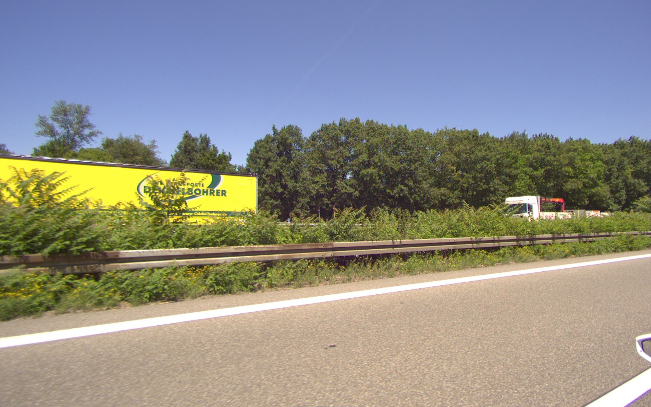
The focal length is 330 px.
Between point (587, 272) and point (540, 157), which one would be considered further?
point (540, 157)

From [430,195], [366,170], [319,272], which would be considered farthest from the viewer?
[430,195]

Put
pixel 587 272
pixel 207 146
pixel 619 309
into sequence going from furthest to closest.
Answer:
pixel 207 146
pixel 587 272
pixel 619 309

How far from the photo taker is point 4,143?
191 feet

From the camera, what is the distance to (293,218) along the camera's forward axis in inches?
296

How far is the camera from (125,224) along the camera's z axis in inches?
237

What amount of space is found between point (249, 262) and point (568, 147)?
83197 mm

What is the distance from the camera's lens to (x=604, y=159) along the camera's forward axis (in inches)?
2885

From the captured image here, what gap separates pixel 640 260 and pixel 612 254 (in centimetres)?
130

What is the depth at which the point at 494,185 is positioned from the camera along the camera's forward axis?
6026 cm

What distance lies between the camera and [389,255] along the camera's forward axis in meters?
8.27

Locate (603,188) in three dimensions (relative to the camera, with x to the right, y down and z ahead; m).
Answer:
(55.78, -3.39, 67.66)

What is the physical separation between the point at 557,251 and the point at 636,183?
3514 inches

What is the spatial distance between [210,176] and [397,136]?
46.1m

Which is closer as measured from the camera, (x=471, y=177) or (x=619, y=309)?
(x=619, y=309)

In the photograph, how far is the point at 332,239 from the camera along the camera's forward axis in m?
7.35

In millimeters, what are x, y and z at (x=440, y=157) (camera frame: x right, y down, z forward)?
(20328, -8382, 60196)

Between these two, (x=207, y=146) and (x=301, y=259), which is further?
(x=207, y=146)

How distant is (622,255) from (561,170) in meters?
67.1

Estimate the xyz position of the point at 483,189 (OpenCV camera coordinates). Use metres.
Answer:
(27.88, -2.91, 59.75)

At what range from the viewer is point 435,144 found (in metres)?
61.1

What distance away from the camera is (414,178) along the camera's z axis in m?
60.3

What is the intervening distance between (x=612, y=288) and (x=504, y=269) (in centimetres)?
203
